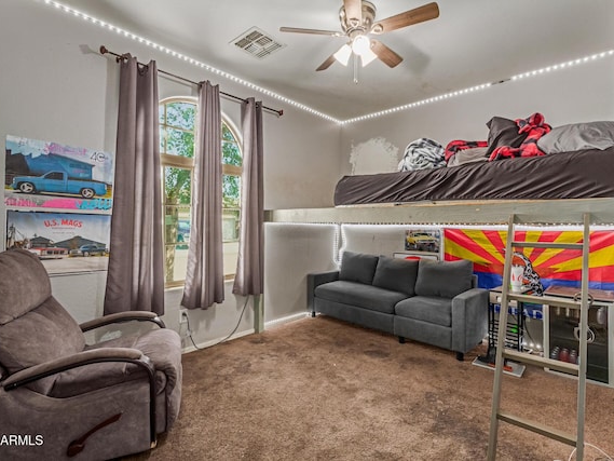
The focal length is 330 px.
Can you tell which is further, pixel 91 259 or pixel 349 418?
pixel 91 259

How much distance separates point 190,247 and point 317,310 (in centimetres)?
190

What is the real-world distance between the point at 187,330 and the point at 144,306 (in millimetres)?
608

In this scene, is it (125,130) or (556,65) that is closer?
(125,130)

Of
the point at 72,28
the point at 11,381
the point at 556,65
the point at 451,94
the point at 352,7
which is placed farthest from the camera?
the point at 451,94

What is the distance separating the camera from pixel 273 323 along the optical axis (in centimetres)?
407

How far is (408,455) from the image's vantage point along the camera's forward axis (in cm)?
182

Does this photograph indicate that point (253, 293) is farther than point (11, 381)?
Yes

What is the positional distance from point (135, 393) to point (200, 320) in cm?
158

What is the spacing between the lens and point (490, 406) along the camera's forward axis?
7.47ft

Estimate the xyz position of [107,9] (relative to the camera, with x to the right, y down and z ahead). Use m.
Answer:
(-1.48, -1.64, 2.47)

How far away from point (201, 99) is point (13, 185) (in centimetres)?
164

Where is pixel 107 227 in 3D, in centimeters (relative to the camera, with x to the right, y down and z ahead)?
(-160, -3, 268)

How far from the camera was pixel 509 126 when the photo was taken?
2641 millimetres

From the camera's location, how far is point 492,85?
362 cm

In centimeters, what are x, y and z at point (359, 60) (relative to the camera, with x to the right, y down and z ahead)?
(52, -164, 318)

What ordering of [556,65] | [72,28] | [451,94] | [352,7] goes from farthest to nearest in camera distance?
1. [451,94]
2. [556,65]
3. [72,28]
4. [352,7]

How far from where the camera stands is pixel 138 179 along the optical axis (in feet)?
8.93

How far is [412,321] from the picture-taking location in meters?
3.35

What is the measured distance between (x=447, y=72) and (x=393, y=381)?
303 cm

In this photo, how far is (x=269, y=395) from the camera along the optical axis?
244 cm

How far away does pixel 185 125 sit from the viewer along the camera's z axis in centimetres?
330

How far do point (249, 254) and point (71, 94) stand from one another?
2030mm
